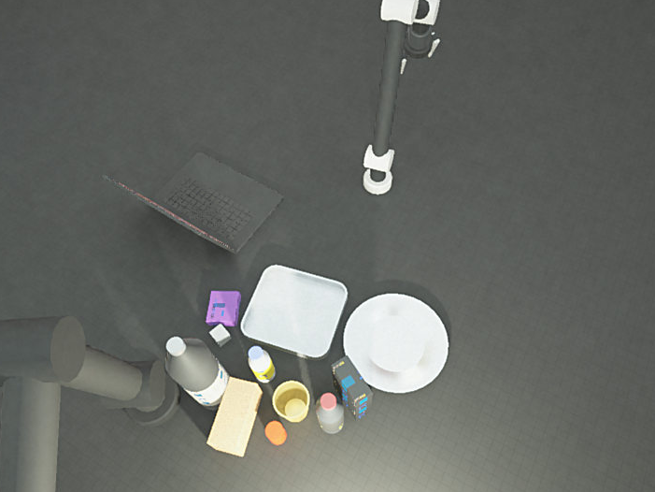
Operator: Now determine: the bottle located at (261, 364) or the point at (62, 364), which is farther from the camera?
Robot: the bottle located at (261, 364)
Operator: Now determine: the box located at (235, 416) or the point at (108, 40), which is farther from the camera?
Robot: the point at (108, 40)
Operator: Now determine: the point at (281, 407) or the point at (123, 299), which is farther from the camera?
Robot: the point at (123, 299)
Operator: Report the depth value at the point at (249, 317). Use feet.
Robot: 4 ft
